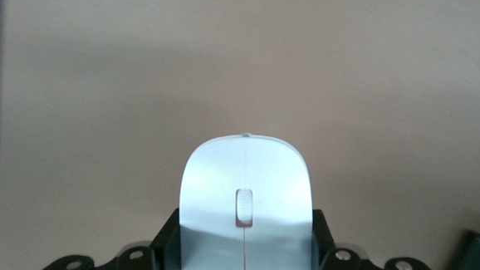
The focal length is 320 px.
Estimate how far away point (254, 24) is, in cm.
26.8
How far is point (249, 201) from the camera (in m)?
0.129
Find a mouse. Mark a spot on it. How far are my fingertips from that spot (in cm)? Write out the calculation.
Where the fingertips would meet: pixel (248, 235), depth ≈ 16.4 cm
Mouse: pixel (246, 193), depth ≈ 12.9 cm
Forward = object depth - fingertip depth = 12.9 - 16.4 = -3.5 cm
Right of the fingertips ≈ 0.1 cm
Down from the fingertips ≈ -3.1 cm
Total distance = √(forward² + right² + down²) = √((-3.5)² + 0.1² + (-3.1)²) = 4.7 cm
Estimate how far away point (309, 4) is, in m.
0.261
